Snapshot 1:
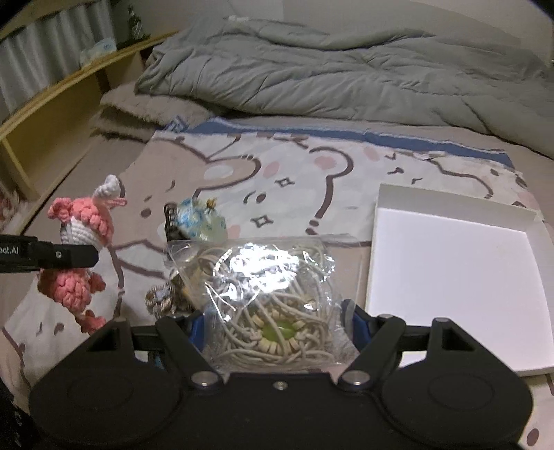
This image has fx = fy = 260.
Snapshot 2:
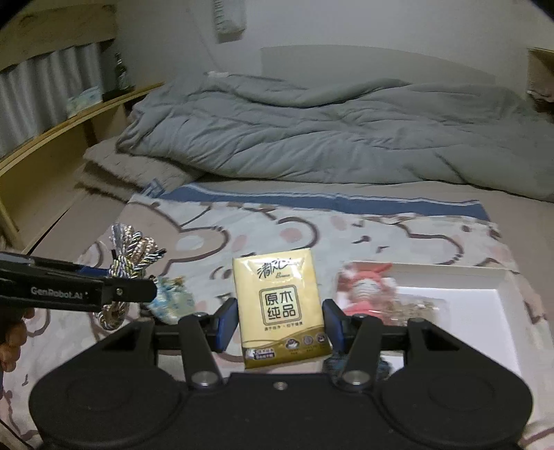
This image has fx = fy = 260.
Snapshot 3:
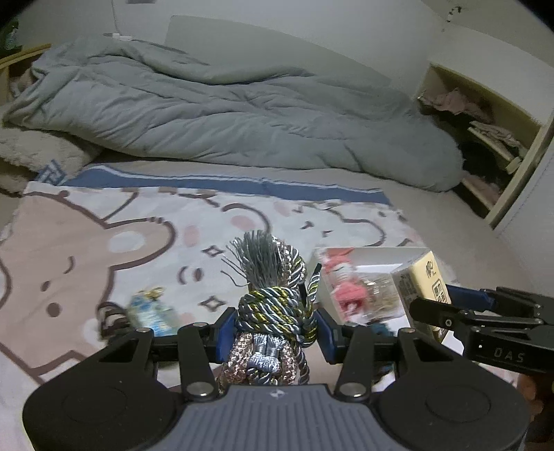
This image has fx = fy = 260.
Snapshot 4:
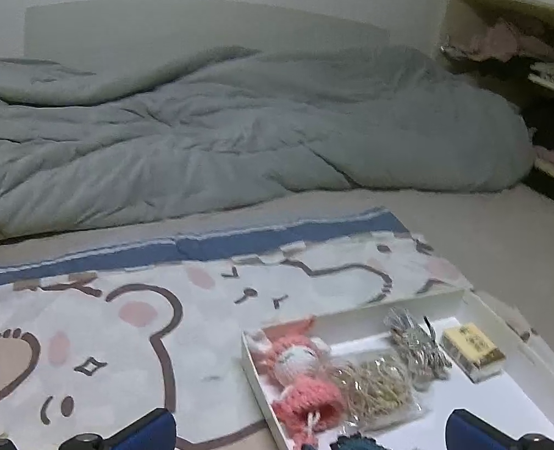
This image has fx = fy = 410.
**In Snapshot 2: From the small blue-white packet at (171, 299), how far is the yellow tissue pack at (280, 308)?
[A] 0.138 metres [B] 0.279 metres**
[B] 0.279 metres

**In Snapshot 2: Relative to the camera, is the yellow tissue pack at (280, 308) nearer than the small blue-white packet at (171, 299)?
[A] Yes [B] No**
[A] Yes

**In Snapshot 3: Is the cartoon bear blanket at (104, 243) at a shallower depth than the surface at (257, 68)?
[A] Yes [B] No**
[A] Yes

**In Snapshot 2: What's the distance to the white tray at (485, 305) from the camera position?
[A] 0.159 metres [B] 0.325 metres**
[B] 0.325 metres

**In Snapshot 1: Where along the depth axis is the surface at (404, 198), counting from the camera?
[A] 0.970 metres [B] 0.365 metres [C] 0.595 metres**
[B] 0.365 metres

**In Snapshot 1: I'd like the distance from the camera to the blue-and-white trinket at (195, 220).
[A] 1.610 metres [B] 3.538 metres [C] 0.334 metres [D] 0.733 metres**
[C] 0.334 metres

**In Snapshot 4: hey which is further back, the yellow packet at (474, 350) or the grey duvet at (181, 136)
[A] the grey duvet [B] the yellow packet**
[A] the grey duvet

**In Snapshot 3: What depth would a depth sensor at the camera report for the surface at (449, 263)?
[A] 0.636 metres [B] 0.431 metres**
[A] 0.636 metres

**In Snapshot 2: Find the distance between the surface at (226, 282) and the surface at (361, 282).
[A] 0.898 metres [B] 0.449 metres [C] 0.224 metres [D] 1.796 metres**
[C] 0.224 metres

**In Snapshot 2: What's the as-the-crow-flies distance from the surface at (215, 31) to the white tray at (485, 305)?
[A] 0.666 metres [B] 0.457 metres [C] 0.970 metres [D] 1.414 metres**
[D] 1.414 metres

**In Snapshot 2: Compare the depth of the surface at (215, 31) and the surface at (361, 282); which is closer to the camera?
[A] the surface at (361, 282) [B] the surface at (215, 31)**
[A] the surface at (361, 282)

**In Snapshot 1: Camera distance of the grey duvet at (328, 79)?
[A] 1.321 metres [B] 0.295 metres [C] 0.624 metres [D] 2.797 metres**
[C] 0.624 metres

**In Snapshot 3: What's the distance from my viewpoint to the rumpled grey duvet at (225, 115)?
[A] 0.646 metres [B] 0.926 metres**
[A] 0.646 metres

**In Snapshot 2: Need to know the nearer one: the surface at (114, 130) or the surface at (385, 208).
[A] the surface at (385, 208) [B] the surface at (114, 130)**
[A] the surface at (385, 208)

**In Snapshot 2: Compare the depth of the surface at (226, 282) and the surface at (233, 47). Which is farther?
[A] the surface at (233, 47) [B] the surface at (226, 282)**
[A] the surface at (233, 47)

